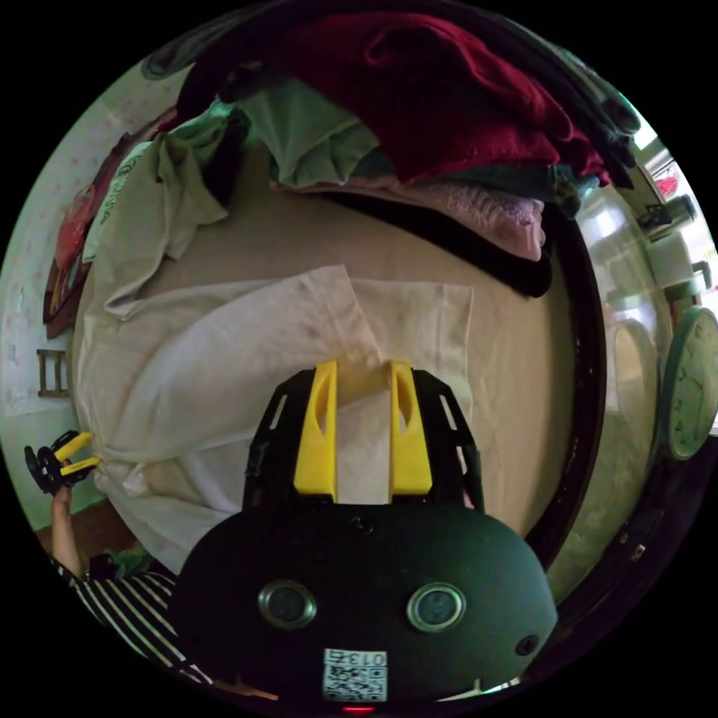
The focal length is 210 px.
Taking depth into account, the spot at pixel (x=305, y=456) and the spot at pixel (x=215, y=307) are eighteen centimetres apart.
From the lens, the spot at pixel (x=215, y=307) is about seventeen centimetres away.
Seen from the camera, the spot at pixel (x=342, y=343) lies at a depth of seventeen centimetres.
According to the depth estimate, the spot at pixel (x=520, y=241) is thirteen centimetres from the camera.
